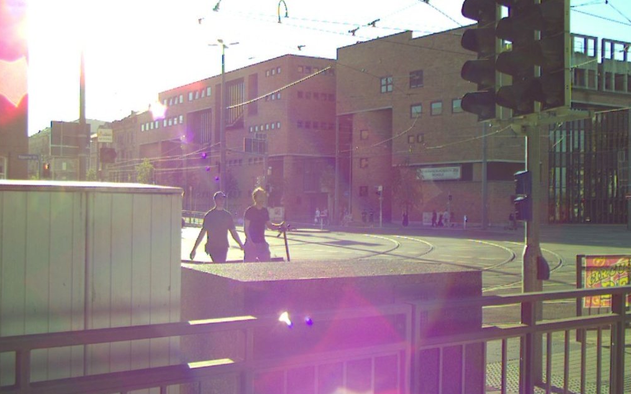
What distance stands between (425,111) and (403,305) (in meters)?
61.9

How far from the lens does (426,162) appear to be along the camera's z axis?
69765 millimetres

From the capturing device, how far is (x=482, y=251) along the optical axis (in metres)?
21.3

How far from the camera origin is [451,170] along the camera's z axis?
6763 cm

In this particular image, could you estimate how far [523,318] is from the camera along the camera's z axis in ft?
29.7

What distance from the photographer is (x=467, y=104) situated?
5.59m

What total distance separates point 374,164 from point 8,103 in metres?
53.6

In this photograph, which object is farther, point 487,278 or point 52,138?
point 52,138

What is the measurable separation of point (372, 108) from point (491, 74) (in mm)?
70576

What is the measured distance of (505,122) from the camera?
220 inches

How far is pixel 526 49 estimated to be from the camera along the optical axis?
501 centimetres

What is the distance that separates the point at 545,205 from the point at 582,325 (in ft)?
212

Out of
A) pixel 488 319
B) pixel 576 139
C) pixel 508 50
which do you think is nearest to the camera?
pixel 508 50

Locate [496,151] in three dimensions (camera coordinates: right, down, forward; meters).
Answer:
(18.06, -4.49, 65.28)

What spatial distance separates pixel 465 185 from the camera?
66.5 meters

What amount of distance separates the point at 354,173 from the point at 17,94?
53542 millimetres

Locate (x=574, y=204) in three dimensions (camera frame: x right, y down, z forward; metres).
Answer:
(27.04, 0.76, 69.45)

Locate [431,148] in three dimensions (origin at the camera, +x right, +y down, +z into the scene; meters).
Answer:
(12.43, -5.07, 69.19)

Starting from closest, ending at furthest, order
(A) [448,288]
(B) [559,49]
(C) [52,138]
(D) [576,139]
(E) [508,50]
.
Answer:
(B) [559,49]
(E) [508,50]
(A) [448,288]
(C) [52,138]
(D) [576,139]

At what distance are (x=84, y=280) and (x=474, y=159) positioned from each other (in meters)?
58.4

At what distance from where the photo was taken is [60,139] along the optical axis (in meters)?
30.8

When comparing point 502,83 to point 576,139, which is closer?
point 502,83
